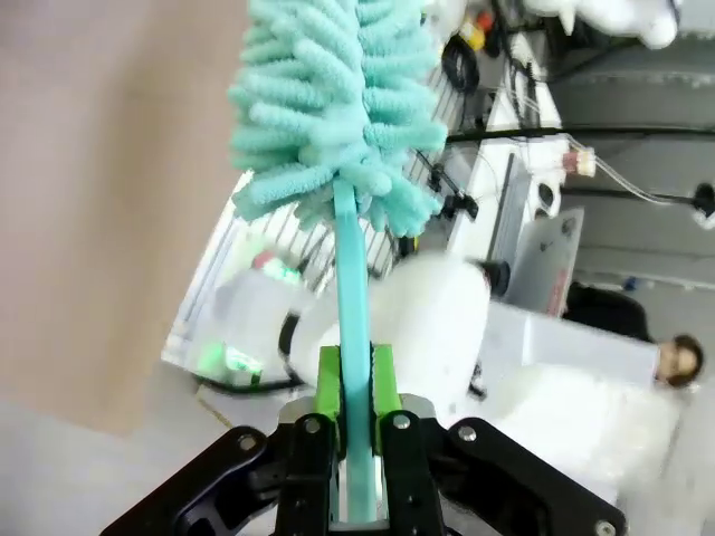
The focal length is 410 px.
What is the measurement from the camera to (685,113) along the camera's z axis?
2201mm

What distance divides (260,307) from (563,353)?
19.50 inches

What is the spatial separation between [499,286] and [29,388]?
0.860 m

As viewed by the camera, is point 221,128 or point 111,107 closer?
point 111,107

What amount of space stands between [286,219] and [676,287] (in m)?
2.490

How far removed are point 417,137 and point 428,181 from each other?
2.475 ft

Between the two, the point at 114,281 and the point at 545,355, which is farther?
the point at 545,355

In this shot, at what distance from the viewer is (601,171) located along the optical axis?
2.566 meters

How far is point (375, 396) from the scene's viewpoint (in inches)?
4.71

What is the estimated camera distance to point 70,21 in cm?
27.5

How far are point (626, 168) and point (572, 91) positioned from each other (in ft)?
3.174

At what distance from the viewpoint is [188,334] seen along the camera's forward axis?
1.899 feet

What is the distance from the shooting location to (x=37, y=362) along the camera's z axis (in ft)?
1.024

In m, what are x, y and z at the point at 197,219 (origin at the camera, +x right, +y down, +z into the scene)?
(-0.181, -0.062, 0.430)

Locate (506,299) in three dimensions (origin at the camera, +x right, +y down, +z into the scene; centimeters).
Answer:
(41.7, 7.1, 108.5)

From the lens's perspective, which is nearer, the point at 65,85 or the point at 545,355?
the point at 65,85

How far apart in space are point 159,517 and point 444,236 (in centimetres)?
87.7

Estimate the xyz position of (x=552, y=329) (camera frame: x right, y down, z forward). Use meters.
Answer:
(0.335, 0.096, 0.640)

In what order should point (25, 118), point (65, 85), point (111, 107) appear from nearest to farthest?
point (25, 118), point (65, 85), point (111, 107)

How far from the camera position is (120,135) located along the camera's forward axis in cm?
34.9

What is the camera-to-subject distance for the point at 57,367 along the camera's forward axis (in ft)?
1.079

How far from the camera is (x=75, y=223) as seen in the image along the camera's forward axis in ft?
1.084

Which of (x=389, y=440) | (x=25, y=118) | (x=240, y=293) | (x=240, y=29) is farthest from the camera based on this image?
(x=240, y=293)
